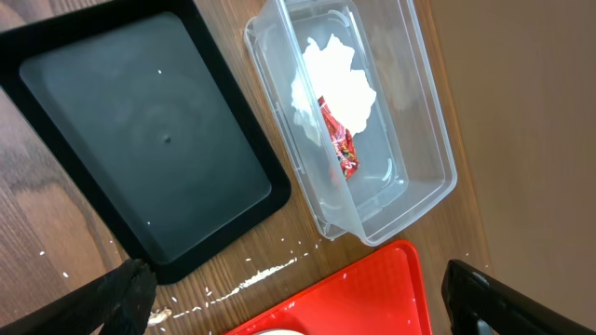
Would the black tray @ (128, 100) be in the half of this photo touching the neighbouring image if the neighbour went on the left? Yes.
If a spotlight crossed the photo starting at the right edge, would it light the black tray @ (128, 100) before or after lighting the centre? After.
